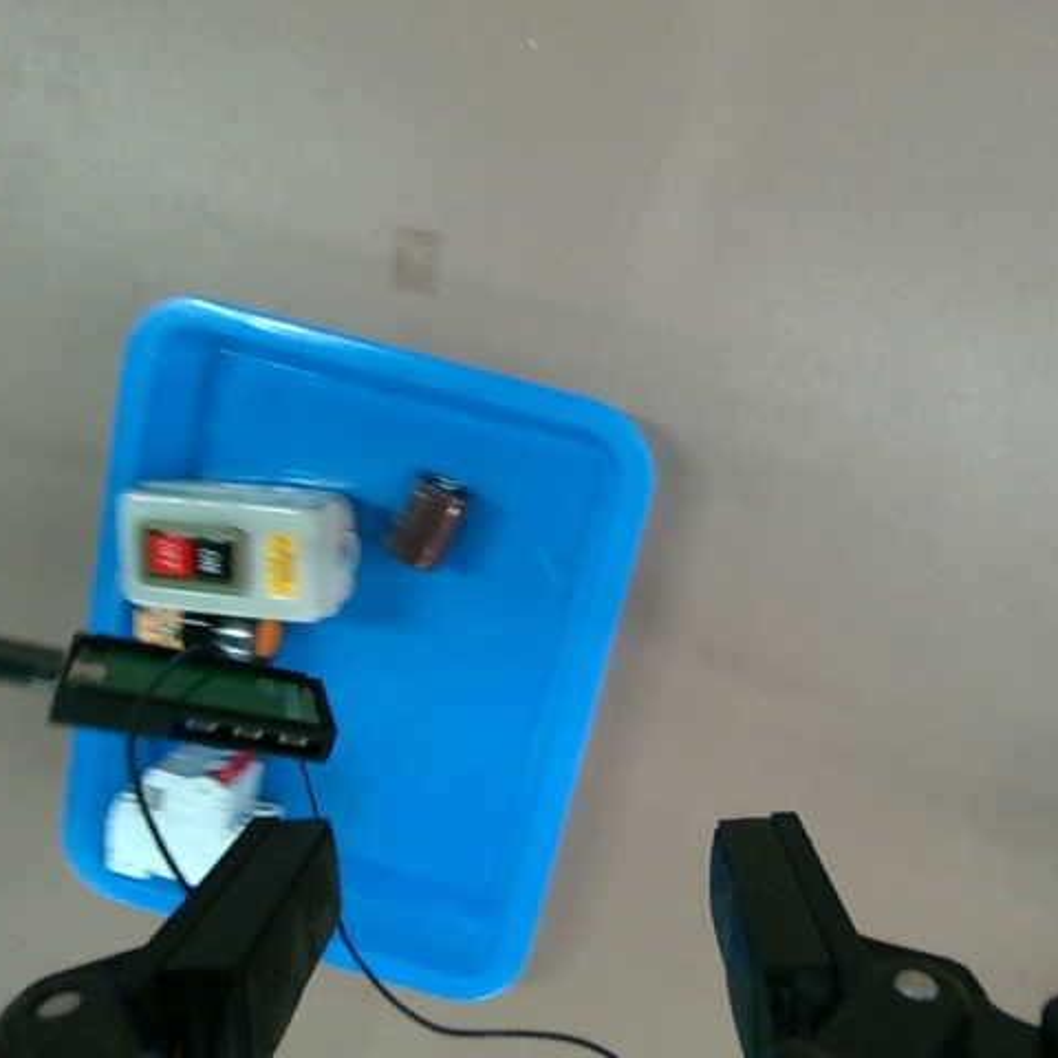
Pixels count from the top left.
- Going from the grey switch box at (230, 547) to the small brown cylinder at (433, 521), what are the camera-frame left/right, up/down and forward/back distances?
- Right 9.1 cm, then up 1.3 cm, then forward 1.9 cm
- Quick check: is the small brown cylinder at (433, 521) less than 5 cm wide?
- Yep
